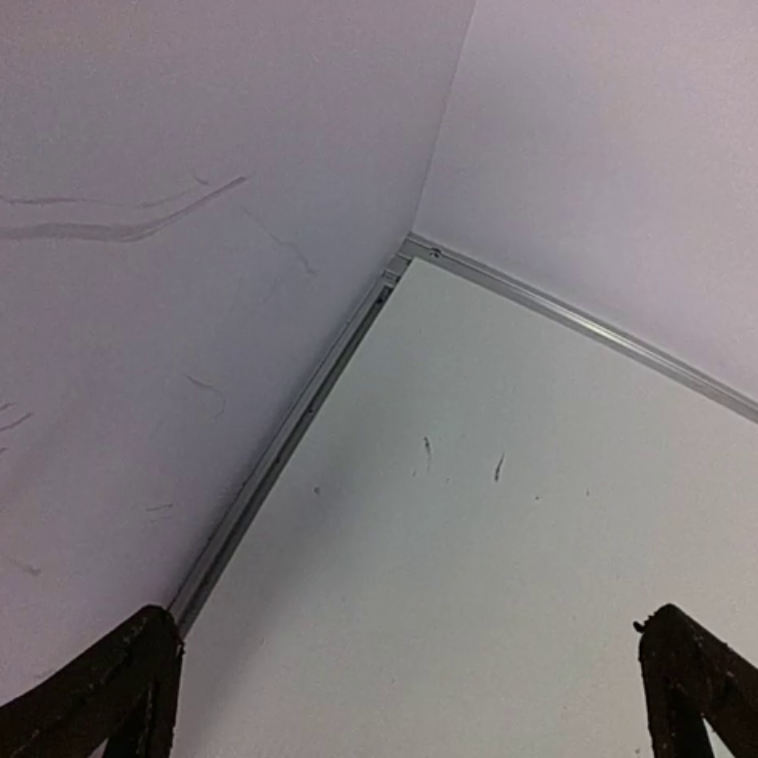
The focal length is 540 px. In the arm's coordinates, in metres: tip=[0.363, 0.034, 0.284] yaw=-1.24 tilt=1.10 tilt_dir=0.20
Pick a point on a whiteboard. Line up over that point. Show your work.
Whiteboard: pixel (501, 490)
Spot straight below the gripper: (315, 689)
Gap right in the image ≈ 0.138 m
Gap up in the image ≈ 0.161 m
Image right, in the arm's axes = (cos(yaw), sin(yaw)) = (cos(-1.24), sin(-1.24)) = (0.325, -0.946)
Image up, in the arm's axes = (-sin(yaw), cos(yaw)) = (0.946, 0.325)
Move = gap right × image right + gap up × image up = 0.138 × (0.325, -0.946) + 0.161 × (0.946, 0.325) = (0.197, -0.078) m
Goal = tip + move = (0.363, 0.034) + (0.197, -0.078) = (0.560, -0.044) m
Length of the move = √(0.197² + (-0.078)²) = 0.212 m
Lined up before the move (within 0.02 m)? 0.212 ≥ 0.02, so no
